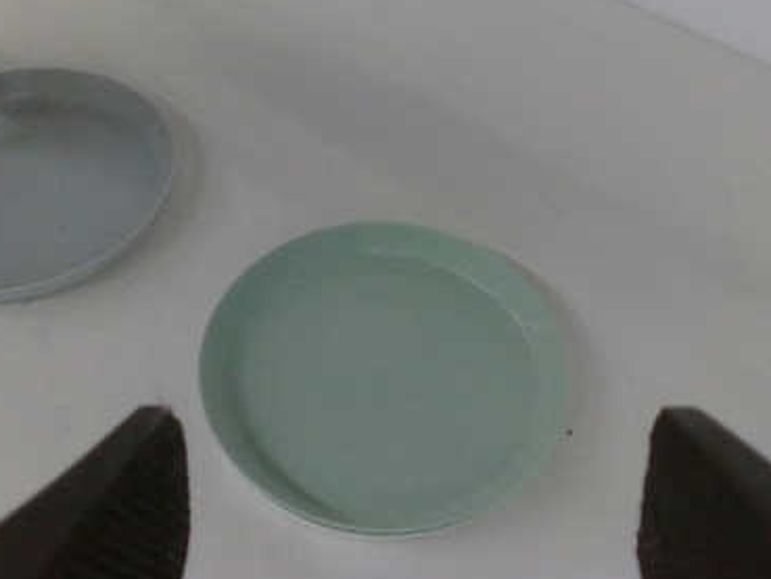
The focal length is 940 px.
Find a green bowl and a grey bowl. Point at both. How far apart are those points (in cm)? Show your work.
Green bowl: at (383, 373), depth: about 48.8 cm
Grey bowl: at (28, 184), depth: about 57.6 cm
Difference across the image: about 23.7 cm
Depth difference = 57.6 - 48.8 = 8.8 cm
Total distance = sqrt(difference across the image^2 + depth difference^2) = sqrt(23.7^2 + 8.8^2) = 25.3 cm
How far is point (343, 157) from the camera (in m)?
0.59
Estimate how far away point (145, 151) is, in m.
0.59
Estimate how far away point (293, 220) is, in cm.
56.0
